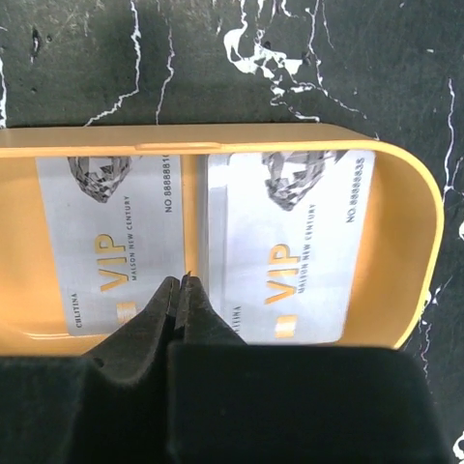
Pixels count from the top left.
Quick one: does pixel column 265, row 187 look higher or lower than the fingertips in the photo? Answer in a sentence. In the photo, pixel column 265, row 187 appears higher than the fingertips.
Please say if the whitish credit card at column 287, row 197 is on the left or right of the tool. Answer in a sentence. To line up with the whitish credit card at column 287, row 197, the gripper must shift right.
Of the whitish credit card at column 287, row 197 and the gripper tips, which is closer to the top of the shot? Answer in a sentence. The whitish credit card at column 287, row 197 is closer to the top edge than the gripper tips.
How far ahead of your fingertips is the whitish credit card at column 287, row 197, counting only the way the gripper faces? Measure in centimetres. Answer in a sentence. Ignoring sideways offset, the whitish credit card at column 287, row 197 is ahead of the fingertips along the gripper's axis by 2.4 cm.
